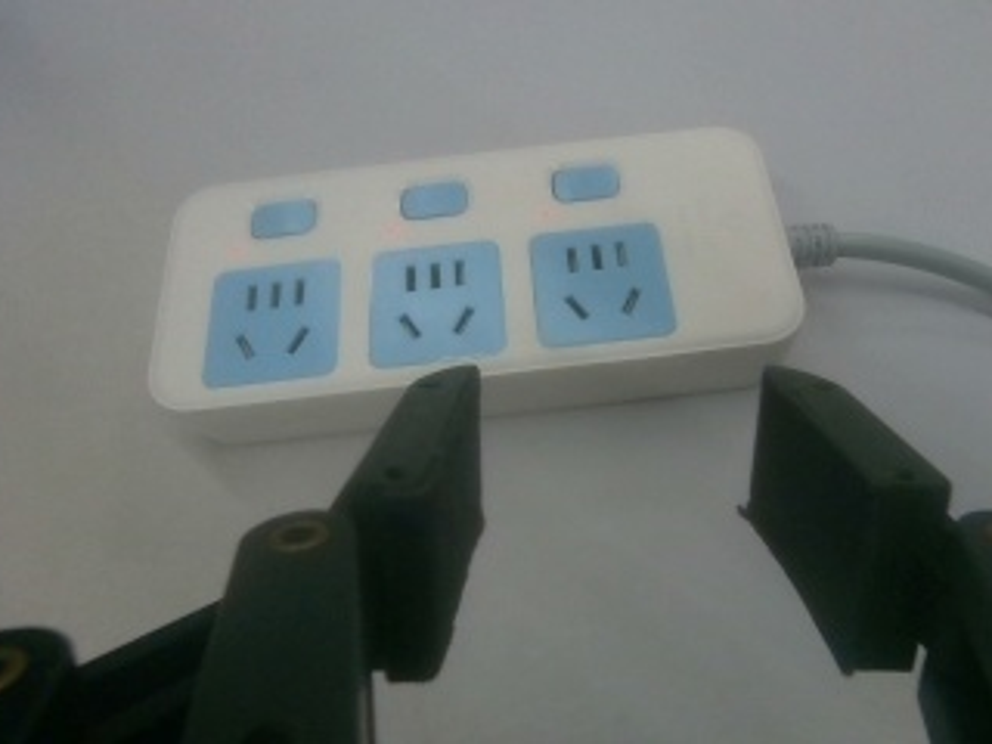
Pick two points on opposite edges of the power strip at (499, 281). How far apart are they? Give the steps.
Real size ≈ 16.5 cm
Edges: (158, 320), (786, 250)
Apparent size = √((786 - 158)² + (320 - 250)²) = 632 px
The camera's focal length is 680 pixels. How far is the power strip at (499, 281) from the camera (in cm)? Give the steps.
Distance from the camera = focal length × real size / apparent size = 680 × 16.5 / 632 = 17.8 cm
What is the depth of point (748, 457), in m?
0.183
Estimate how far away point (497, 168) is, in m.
0.190
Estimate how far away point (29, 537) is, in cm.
18.4
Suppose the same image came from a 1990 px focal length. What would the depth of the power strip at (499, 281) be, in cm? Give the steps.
Distance from the camera = focal length × real size / apparent size = 1990 × 16.5 / 632 = 52.0 cm
